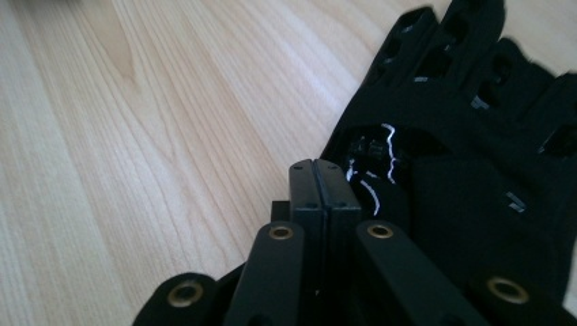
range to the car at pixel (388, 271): not found
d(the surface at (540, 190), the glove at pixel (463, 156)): 1.0 in
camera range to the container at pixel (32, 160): no container visible
